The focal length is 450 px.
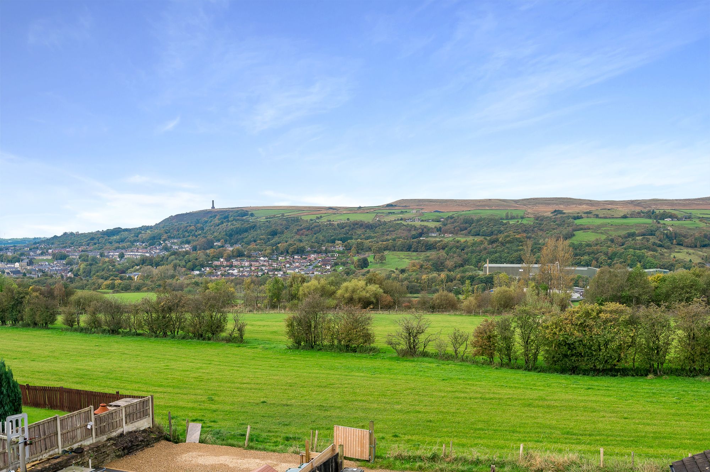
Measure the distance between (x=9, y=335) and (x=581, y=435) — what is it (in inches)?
2447

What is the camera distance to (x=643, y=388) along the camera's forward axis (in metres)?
30.4

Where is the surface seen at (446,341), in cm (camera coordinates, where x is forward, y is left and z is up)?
(4506, -927, -1064)

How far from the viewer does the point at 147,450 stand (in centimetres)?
1884

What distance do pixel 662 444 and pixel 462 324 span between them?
39.2m

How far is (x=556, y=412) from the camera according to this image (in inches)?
973

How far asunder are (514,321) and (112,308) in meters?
46.5

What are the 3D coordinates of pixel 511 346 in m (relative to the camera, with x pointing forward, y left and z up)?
(37.50, -13.18, -9.30)

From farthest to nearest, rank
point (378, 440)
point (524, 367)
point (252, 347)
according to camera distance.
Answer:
1. point (252, 347)
2. point (524, 367)
3. point (378, 440)

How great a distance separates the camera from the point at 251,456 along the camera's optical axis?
58.8ft

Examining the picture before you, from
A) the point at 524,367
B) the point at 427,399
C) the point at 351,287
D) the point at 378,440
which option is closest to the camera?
the point at 378,440

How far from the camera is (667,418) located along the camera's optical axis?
24.0 metres

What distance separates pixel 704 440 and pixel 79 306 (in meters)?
68.3

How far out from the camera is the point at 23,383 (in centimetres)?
2980

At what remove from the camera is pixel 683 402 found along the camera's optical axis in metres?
27.0

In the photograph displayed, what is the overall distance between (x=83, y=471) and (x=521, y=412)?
20.8m

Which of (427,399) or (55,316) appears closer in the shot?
(427,399)

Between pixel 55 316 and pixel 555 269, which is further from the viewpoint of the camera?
pixel 555 269

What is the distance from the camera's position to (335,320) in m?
45.1

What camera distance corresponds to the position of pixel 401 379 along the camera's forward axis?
32531mm

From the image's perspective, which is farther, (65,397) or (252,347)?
(252,347)

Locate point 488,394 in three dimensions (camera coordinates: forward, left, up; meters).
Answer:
(28.17, -8.42, -10.04)

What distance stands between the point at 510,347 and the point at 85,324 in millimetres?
51397
